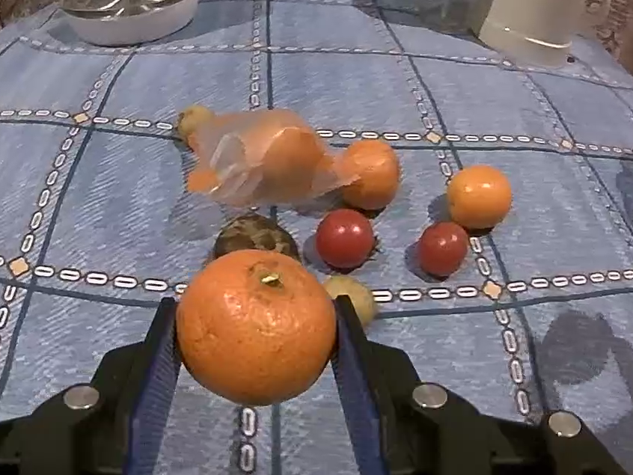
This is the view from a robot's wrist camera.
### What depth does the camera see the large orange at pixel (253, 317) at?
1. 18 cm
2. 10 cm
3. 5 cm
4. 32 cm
2

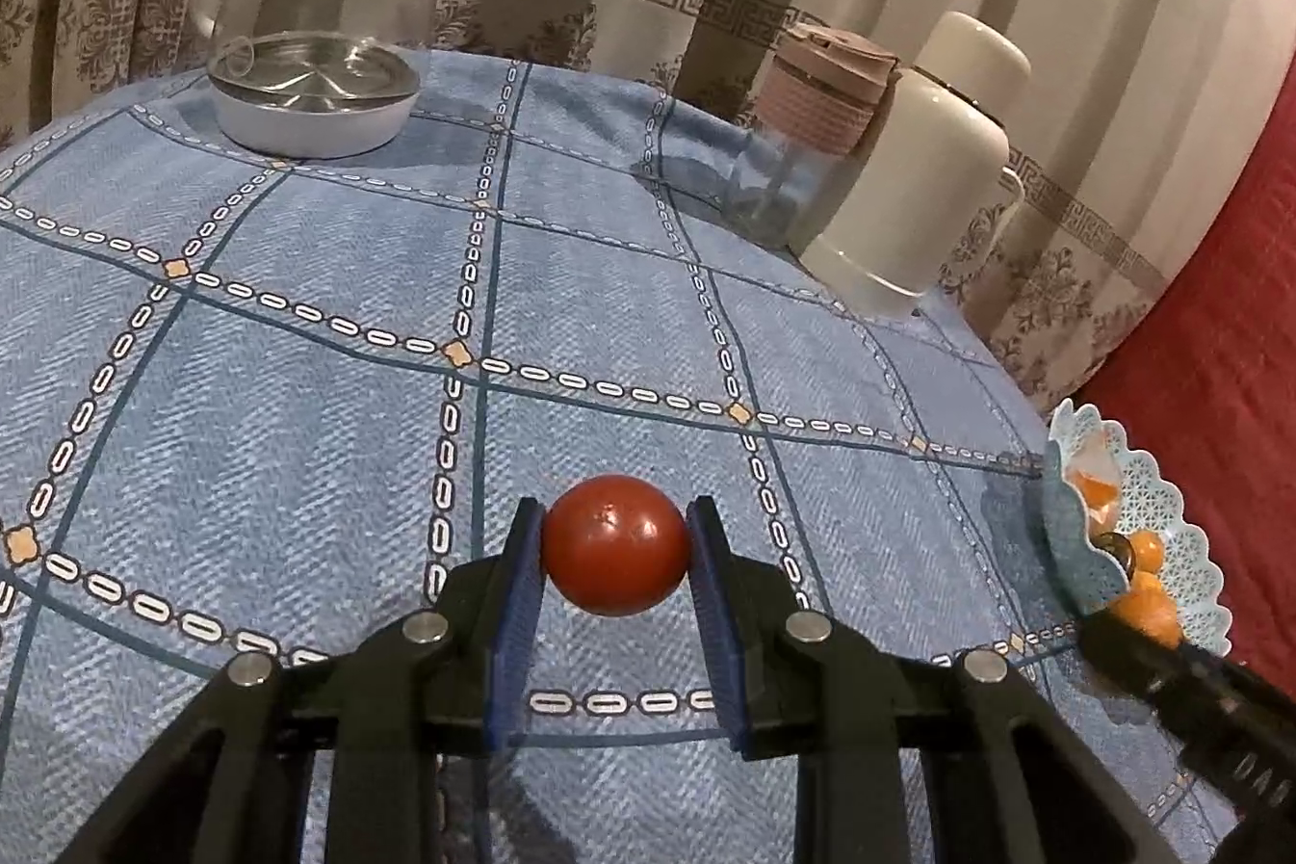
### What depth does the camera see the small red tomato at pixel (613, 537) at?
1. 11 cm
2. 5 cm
1

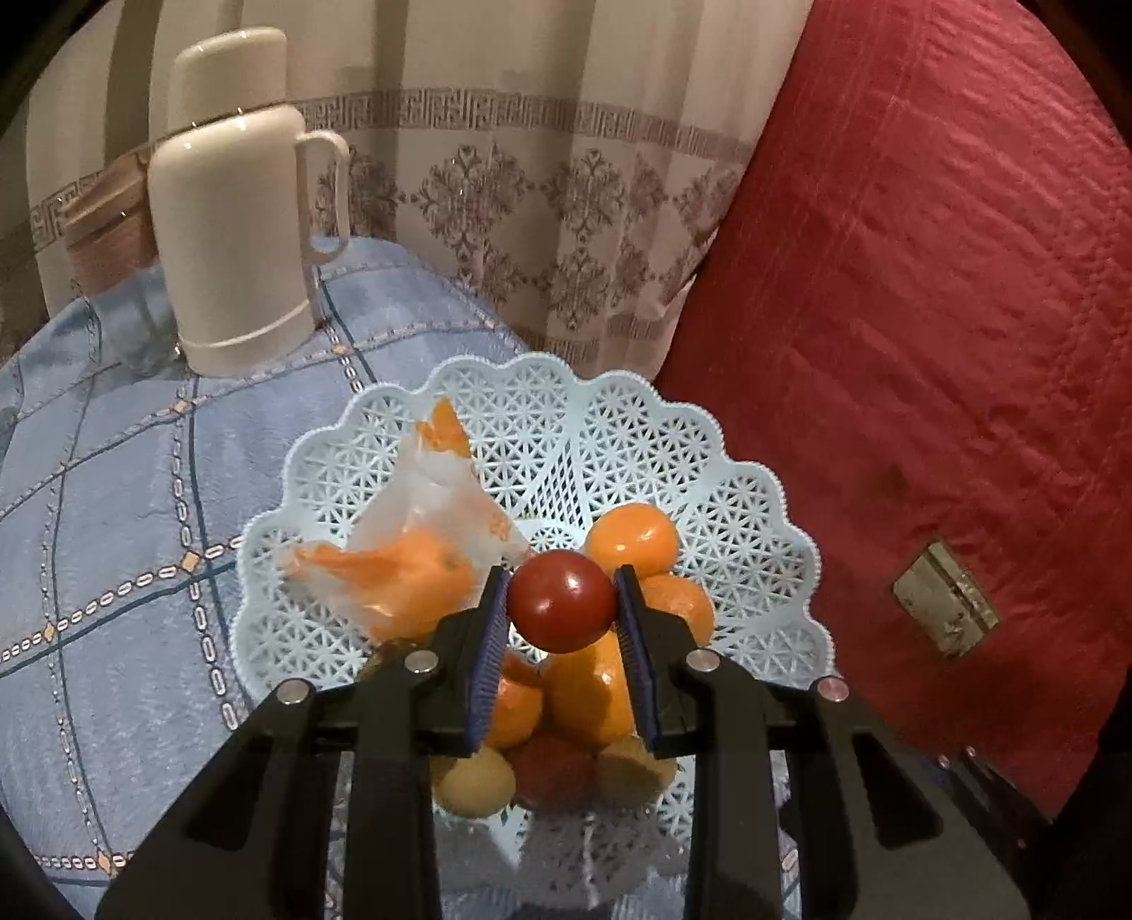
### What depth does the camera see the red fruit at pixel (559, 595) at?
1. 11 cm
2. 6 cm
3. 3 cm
1

